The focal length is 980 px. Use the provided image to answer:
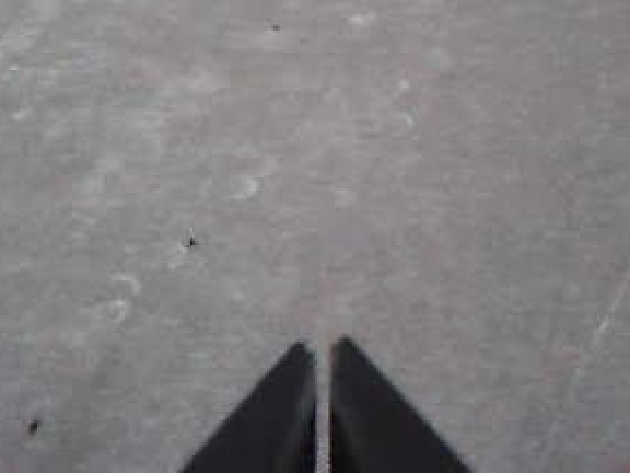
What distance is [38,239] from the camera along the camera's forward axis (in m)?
0.336

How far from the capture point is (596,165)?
0.357 metres

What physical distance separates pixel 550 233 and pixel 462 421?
0.087m

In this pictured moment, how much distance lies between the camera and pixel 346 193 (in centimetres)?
35.0

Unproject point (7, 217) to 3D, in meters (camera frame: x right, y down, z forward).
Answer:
(-0.108, -0.007, 0.347)

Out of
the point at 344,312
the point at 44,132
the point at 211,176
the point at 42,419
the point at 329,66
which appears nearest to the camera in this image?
the point at 42,419

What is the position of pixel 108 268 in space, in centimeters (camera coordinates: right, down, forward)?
(-6.7, 1.0, 32.3)

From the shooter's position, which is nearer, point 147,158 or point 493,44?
point 147,158

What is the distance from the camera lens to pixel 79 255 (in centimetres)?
32.9

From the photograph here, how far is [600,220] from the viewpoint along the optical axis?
1.092 ft

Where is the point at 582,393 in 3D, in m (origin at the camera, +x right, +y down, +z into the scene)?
(0.073, 0.042, 0.275)

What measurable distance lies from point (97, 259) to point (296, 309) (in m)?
0.071

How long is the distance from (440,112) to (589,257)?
9.8 centimetres

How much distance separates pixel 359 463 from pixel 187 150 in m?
0.290

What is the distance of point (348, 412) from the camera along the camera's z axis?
103 millimetres

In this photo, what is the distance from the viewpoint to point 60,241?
1.098 ft

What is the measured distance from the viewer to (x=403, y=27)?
44.9cm

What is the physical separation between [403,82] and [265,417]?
32.0 cm

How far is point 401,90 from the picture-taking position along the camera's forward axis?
0.404m

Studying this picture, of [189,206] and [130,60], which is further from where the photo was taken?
[130,60]

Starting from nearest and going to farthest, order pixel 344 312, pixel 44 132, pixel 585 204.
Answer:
pixel 344 312, pixel 585 204, pixel 44 132

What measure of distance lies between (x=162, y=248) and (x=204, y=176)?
0.042m

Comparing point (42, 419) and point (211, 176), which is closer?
point (42, 419)
